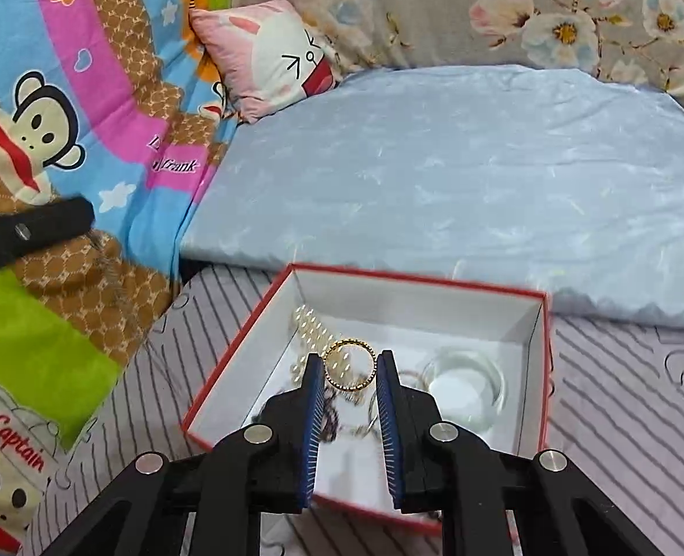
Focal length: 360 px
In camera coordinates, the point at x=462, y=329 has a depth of 0.307 m.
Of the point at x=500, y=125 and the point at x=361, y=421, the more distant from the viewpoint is the point at x=500, y=125.
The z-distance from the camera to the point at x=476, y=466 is 0.061 m.
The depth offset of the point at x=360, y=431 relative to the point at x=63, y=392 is -0.054 m.
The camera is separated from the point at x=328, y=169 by 0.528 m.
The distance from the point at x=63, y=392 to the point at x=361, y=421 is 0.353 m.
